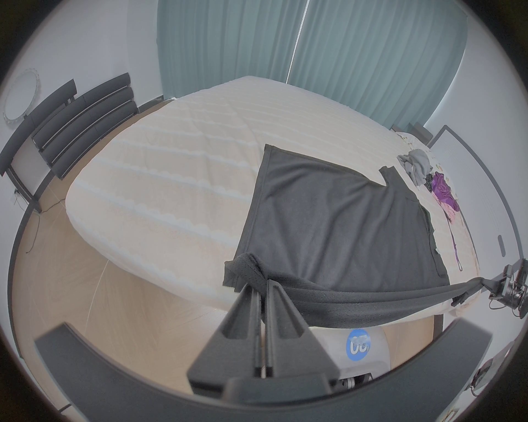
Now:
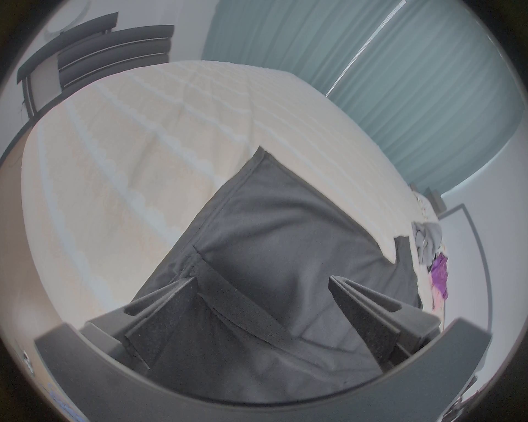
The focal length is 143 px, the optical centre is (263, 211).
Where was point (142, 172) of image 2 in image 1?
[213, 176]
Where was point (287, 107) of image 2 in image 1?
[265, 111]
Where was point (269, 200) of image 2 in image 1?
[285, 169]
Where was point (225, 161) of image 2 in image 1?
[252, 158]
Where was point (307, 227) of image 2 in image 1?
[310, 176]
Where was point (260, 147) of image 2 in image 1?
[265, 144]
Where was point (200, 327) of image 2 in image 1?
[281, 230]
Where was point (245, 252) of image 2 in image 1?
[285, 194]
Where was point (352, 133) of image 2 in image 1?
[320, 107]
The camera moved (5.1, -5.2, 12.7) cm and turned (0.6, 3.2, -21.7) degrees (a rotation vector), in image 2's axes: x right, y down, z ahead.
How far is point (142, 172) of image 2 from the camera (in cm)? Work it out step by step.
Match in image 1: (213, 176)
Lens distortion: too large to triangulate
Estimated depth ≈ 11.9 cm
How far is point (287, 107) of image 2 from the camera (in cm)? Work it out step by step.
Match in image 1: (265, 111)
Lens distortion: too large to triangulate
Estimated depth ≈ 34.6 cm
